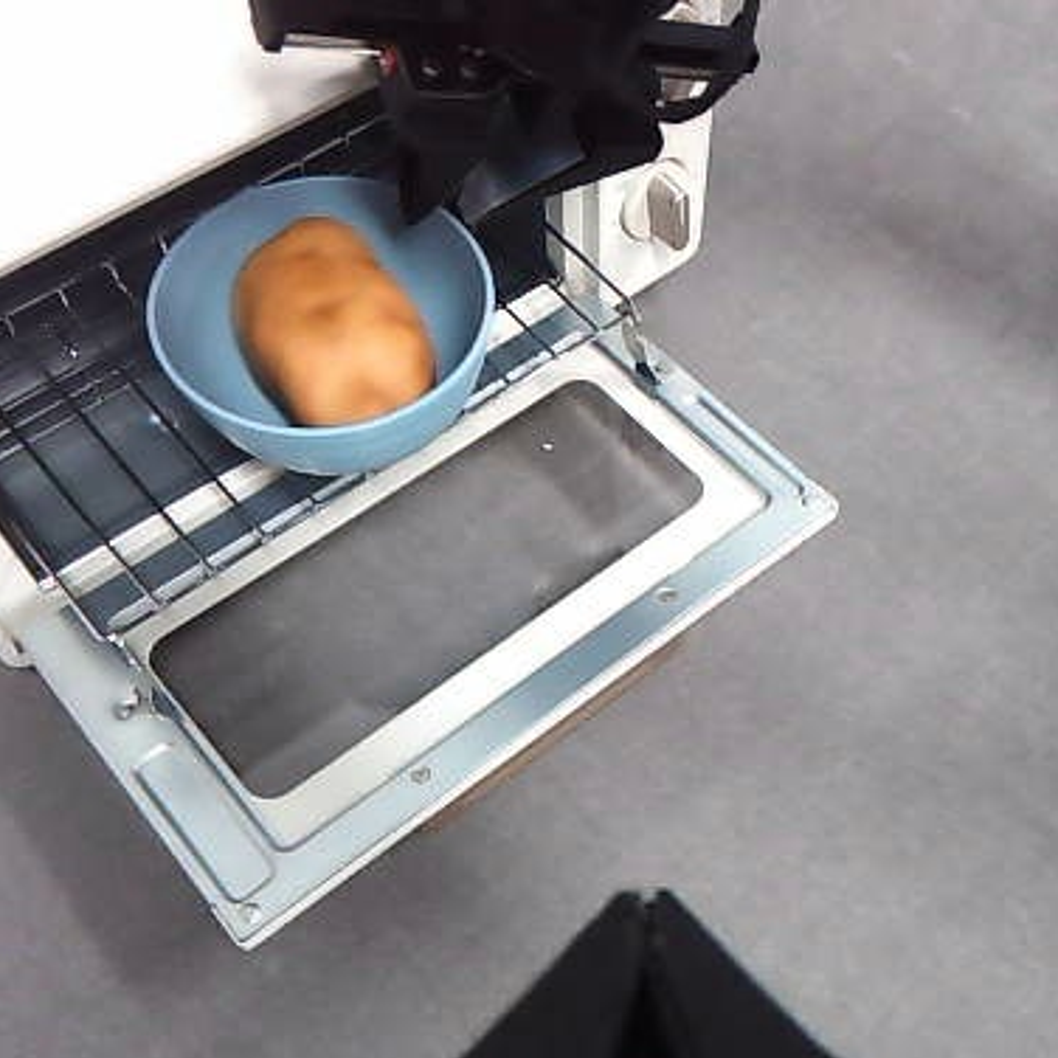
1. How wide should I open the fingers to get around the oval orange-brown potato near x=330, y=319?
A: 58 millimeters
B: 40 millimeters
A
